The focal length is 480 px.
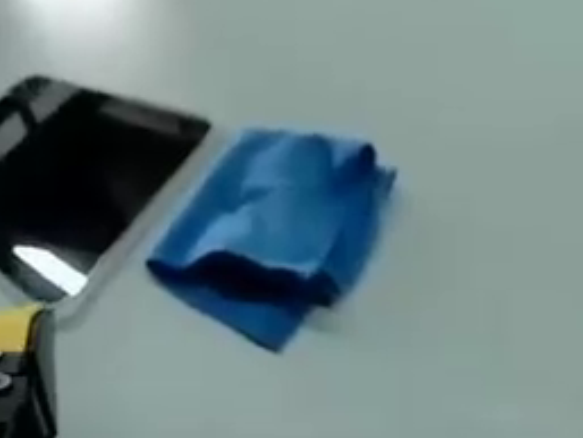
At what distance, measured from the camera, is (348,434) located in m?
0.174

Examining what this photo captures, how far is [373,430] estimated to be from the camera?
0.571 ft

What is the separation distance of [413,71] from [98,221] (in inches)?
9.12

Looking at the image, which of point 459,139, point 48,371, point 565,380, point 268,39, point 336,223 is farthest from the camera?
point 268,39

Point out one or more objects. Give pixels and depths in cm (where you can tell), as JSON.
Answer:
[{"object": "mirror", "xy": [64, 173]}, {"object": "cloth", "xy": [271, 223], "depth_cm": 22.0}]

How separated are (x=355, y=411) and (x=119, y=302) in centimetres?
12.2

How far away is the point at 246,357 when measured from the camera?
0.202m

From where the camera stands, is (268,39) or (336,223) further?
(268,39)

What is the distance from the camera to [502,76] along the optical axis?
304 millimetres

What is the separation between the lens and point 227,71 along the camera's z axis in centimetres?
35.1

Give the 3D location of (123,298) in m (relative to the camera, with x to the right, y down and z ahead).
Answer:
(-0.082, 0.042, 0.227)

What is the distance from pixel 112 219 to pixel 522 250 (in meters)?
0.216

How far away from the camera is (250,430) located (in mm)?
180

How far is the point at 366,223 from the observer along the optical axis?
0.757 feet

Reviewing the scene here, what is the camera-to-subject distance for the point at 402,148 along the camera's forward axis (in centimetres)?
27.2

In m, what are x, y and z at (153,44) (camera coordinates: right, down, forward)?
(-0.126, -0.153, 0.398)

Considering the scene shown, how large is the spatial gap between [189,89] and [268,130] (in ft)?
0.344

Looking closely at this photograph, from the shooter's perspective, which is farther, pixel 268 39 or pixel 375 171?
pixel 268 39
